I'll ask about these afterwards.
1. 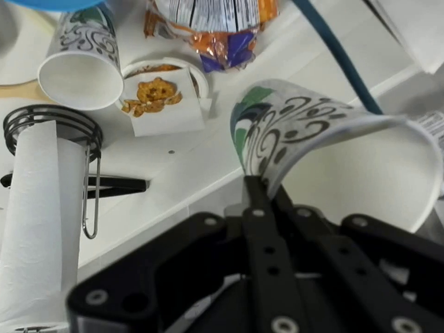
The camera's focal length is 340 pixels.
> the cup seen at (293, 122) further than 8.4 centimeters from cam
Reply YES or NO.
YES
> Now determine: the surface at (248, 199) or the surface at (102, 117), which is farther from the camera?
Farther: the surface at (102, 117)
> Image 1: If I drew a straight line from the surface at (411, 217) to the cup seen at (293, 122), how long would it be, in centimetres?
Estimated: 8.1 centimeters.
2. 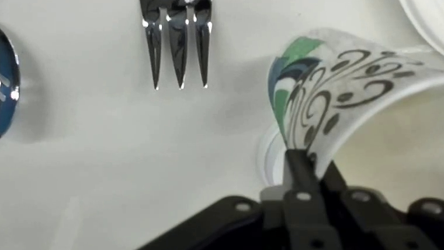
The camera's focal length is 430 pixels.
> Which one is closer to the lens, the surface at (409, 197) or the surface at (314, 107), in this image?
Should be the surface at (314, 107).
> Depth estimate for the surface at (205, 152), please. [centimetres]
Estimated at 31.2 centimeters.
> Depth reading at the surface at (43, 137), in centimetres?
Depth: 29.9 centimeters.
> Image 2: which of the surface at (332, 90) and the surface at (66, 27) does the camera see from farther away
The surface at (66, 27).
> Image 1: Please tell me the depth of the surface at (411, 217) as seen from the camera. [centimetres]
That's 18.1 centimeters.
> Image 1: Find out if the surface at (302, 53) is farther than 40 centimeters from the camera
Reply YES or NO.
YES
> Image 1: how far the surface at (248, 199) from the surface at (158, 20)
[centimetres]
Looks like 33.6 centimeters.
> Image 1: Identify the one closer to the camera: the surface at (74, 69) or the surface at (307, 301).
The surface at (307, 301) sits closer.
